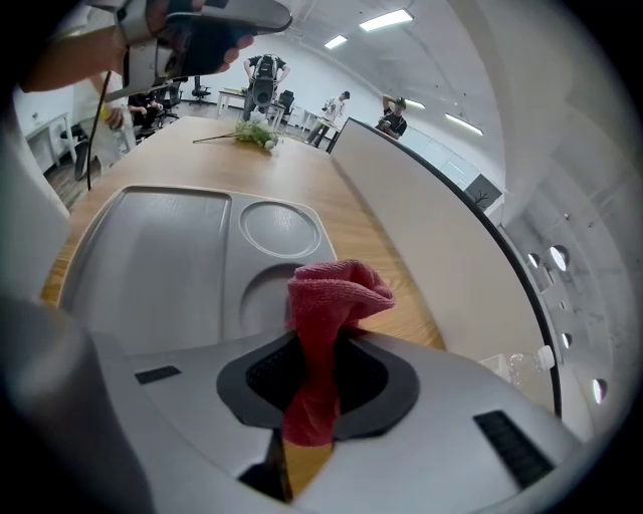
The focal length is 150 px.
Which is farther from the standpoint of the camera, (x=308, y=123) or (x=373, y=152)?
(x=308, y=123)

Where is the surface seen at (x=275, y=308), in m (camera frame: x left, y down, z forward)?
(0.036, 0.042, 0.110)

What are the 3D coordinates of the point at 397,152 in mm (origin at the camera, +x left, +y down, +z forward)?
(-266, -366, 452)

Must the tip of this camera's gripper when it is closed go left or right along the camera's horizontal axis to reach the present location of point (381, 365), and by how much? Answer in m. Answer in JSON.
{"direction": "right", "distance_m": 0.034}

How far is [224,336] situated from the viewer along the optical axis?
8.2 cm

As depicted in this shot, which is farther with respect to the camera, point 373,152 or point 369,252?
point 373,152

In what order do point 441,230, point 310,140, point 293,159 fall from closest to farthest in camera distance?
1. point 441,230
2. point 293,159
3. point 310,140

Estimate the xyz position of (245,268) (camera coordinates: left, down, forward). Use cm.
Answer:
(6.3, 1.2, 11.5)

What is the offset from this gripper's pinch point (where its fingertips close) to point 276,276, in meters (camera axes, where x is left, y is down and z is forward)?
(0.032, -0.034, 0.019)

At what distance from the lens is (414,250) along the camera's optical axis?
0.41 meters

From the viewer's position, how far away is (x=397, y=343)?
71 mm

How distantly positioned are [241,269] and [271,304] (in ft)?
0.12

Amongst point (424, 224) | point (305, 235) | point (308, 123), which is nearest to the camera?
point (305, 235)

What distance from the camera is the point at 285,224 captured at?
0.559ft

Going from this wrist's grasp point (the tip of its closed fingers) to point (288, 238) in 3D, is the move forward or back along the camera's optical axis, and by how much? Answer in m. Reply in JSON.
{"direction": "forward", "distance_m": 0.053}

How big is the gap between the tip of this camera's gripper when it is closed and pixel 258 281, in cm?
5.5

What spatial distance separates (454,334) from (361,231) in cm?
37.3

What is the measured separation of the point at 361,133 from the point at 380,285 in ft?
2.61

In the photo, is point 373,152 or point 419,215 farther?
point 373,152

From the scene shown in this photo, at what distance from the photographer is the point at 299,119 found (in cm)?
393.3

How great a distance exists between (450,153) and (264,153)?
209.84 inches

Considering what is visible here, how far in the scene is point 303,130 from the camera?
4018mm

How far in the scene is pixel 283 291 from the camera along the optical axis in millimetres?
121

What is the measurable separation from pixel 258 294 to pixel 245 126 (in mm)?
635

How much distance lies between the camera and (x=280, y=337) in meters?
0.08

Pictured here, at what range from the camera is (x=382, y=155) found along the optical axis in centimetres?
51.0

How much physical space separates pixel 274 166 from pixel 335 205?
229 millimetres
